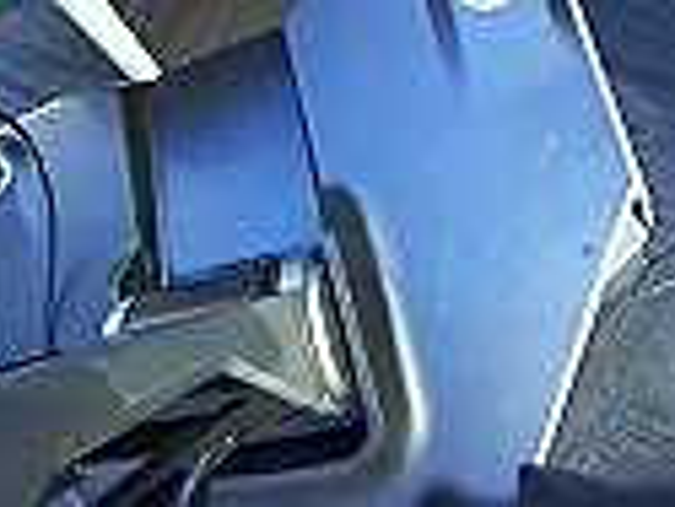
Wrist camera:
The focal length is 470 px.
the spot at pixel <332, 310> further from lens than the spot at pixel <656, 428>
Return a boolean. false
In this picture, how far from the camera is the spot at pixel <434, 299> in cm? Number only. 37.9
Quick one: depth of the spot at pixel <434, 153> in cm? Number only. 39.1
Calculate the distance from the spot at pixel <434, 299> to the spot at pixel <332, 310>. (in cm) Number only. 8.4
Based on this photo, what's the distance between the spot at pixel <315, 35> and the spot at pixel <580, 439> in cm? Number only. 54.3
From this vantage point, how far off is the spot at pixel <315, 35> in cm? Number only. 42.7
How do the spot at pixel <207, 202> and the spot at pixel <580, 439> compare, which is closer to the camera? spot at pixel <207, 202>
